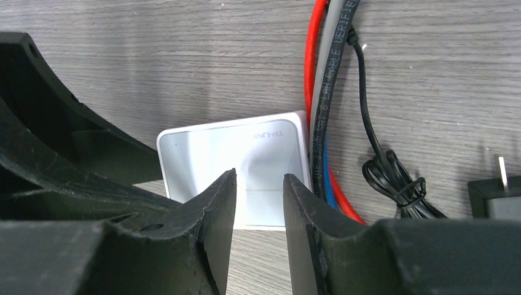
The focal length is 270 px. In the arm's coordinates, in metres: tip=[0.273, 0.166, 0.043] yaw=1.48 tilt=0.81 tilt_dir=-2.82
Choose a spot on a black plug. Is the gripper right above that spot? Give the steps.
Black plug: at (494, 193)
Spot straight below the gripper: (263, 174)
Offset right in the image ≈ 0.112 m
Offset up in the image ≈ 0.001 m
Image right, in the arm's axes = (cos(yaw), sin(yaw)) = (cos(1.48), sin(1.48)) = (0.091, 0.996)
Image up, in the arm's axes = (-sin(yaw), cos(yaw)) = (-0.996, 0.091)
Move = offset right × image right + offset up × image up = 0.112 × (0.091, 0.996) + 0.001 × (-0.996, 0.091) = (0.009, 0.112) m
Goal = tip + move = (0.273, 0.166) + (0.009, 0.112) = (0.282, 0.278) m
Distance to move = √(0.009² + 0.112²) = 0.112 m
Lined up (within 0.02 m)? 0.112 ≥ 0.02, so no
